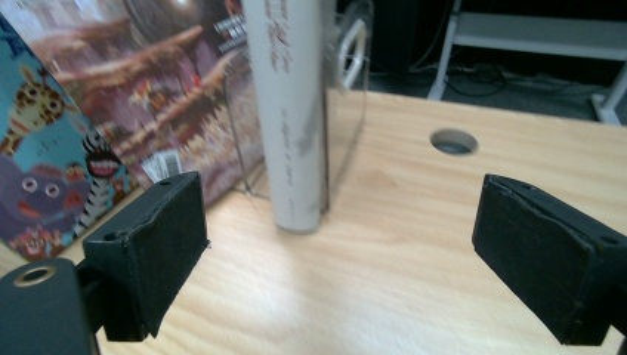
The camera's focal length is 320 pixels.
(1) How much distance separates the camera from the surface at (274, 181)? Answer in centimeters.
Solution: 24 cm
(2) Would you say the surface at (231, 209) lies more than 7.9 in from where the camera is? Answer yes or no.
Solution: yes
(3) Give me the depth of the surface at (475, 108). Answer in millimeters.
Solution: 406 mm
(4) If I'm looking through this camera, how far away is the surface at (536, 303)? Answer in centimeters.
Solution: 7 cm
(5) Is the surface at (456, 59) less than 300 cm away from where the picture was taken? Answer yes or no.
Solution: yes
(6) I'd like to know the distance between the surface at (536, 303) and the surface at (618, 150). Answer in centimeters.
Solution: 37 cm
